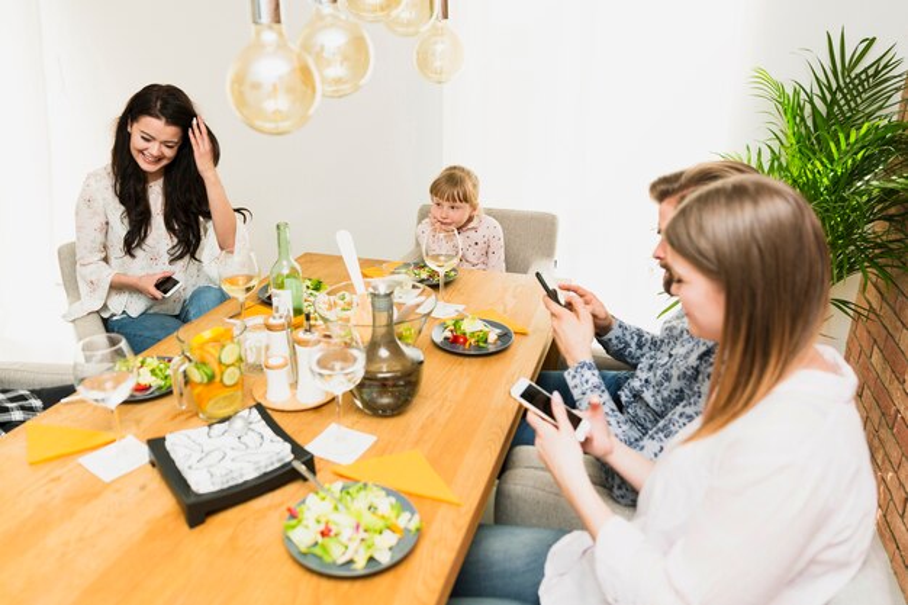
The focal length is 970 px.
Which would be longer on a tape measure, the black square tray or the white paper napkin at pixel (227, 453)?
=> the black square tray
Is the black square tray nearer the camera than the glass oil decanter, or is it the reverse?
=> the black square tray
How long is the glass oil decanter, as best you can tell? (in m)
=> 0.26 m
